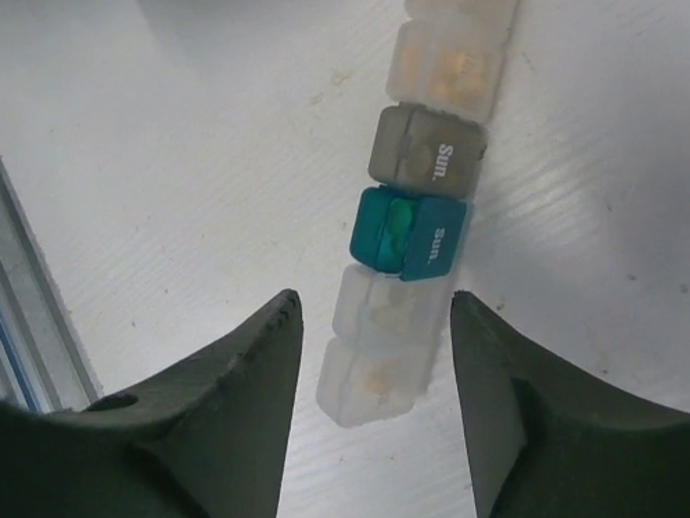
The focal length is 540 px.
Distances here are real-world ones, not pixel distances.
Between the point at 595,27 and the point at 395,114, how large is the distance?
0.250 ft

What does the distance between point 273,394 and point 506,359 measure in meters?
0.048

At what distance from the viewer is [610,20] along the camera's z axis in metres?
0.177

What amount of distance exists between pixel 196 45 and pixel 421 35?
0.389 feet

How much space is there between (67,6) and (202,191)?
0.439 feet

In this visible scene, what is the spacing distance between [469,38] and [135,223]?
188 mm

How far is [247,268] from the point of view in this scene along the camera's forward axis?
0.829ft

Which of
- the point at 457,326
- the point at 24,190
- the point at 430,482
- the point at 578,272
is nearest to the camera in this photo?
the point at 457,326

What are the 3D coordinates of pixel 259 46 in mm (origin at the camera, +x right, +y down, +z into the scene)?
(-38, -95, 240)

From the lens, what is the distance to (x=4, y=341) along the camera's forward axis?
13.29 inches

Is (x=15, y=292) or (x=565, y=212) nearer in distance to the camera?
(x=565, y=212)

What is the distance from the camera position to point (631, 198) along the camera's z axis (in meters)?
0.179

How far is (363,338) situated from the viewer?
19.8 cm

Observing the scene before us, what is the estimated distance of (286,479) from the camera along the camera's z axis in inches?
9.97

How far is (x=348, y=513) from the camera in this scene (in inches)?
9.46

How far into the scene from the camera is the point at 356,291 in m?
0.203

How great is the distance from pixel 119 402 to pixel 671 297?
0.570ft

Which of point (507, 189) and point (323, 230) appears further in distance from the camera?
point (323, 230)

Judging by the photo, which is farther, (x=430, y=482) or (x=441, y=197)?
(x=430, y=482)

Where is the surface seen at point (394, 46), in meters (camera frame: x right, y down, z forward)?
(0.020, -0.086, 0.212)

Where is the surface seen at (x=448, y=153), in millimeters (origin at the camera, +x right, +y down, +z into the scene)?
(37, -38, 188)

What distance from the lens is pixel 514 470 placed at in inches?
3.13

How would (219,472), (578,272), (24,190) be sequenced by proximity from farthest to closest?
1. (24,190)
2. (578,272)
3. (219,472)
